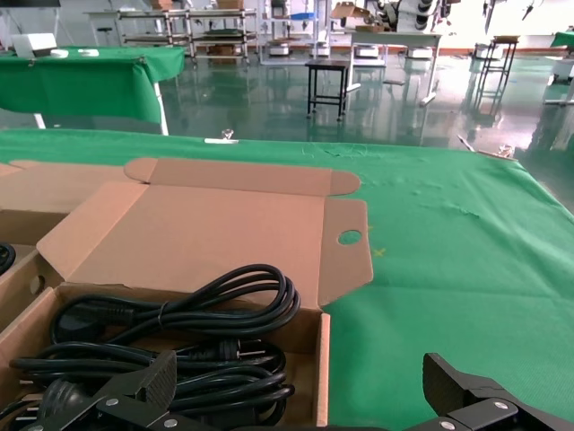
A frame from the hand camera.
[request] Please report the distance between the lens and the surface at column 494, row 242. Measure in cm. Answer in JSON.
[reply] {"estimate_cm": 43.8}
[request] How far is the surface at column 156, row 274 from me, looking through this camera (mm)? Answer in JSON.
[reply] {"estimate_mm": 326}
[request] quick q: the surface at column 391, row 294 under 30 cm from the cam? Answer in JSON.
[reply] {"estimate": false}
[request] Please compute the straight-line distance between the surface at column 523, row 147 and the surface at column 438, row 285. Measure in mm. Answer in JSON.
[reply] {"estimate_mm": 2674}
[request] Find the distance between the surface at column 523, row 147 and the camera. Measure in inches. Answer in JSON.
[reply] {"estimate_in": 98.4}
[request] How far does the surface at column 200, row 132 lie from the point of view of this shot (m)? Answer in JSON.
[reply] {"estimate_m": 2.886}
